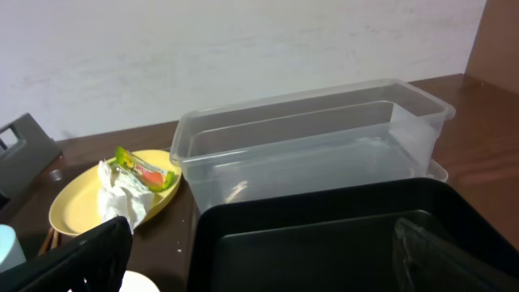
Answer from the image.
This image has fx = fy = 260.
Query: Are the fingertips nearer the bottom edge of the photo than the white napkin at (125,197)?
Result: Yes.
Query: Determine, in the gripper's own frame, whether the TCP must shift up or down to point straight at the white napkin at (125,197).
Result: To aim directly at the white napkin at (125,197), the end effector must shift, in its own frame, down.
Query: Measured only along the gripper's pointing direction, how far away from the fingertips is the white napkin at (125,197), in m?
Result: 0.218 m in the pointing direction.
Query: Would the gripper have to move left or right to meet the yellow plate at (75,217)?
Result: Looks like left.
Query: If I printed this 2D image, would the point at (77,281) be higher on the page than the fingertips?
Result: No.
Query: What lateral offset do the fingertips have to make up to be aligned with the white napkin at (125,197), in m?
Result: I'd say 0.179 m left.
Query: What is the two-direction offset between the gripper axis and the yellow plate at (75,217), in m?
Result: It's 0.254 m left and 0.171 m down in the gripper's frame.
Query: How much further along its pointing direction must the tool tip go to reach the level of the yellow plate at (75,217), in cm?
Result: About 21.3 cm.
